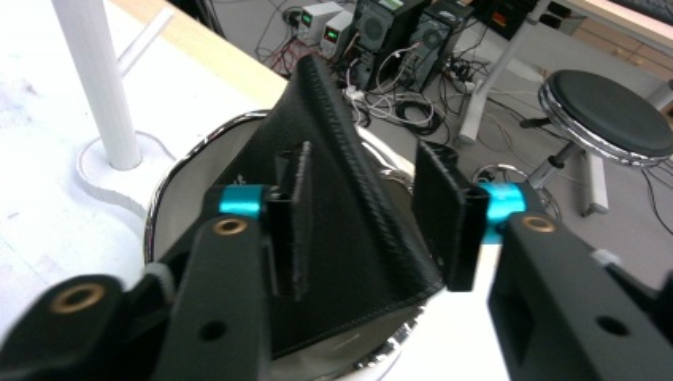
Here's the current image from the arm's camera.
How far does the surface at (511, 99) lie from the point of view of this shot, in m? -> 1.834 m
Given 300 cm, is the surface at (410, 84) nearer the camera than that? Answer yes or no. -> yes
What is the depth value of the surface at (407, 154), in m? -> 1.347 m
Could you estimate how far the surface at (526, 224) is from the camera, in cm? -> 7.5 cm
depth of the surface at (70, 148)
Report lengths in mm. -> 253 mm
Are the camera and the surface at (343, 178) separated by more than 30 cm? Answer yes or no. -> no
